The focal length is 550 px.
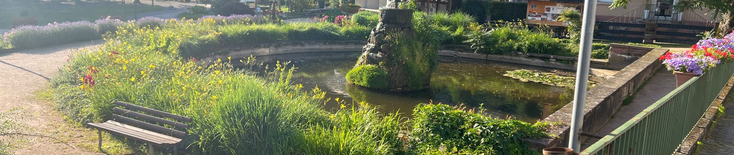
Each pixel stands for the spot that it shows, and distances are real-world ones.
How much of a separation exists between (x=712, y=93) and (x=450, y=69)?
28.3 ft

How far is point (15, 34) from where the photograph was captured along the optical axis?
15.7 meters

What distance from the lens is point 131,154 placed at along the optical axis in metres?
6.61

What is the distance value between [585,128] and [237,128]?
4.10 metres

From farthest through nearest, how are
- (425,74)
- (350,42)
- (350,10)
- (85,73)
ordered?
1. (350,10)
2. (350,42)
3. (425,74)
4. (85,73)

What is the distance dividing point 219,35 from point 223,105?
9939mm

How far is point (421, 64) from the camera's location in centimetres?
1233

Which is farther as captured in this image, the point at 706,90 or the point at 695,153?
the point at 706,90

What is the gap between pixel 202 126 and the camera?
6562mm

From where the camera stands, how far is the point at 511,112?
33.3 ft

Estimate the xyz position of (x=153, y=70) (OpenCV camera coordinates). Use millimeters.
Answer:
(-3611, -114, 9344)

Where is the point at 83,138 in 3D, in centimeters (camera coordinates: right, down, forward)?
(-371, 79, 723)

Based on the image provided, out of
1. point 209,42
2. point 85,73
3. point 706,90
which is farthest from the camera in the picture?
point 209,42

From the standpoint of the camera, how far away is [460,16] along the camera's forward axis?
20141mm

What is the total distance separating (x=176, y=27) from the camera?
1597 cm

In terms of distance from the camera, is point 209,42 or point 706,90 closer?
point 706,90

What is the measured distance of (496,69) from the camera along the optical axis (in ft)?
51.8

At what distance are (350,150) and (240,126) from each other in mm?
1390

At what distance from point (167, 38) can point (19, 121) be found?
555cm

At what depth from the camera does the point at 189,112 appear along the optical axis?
6977mm

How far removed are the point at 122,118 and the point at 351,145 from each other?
3.13 m

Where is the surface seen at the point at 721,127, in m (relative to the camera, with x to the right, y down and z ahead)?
(4.42, 0.62, 6.88)

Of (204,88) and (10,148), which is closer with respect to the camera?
(10,148)
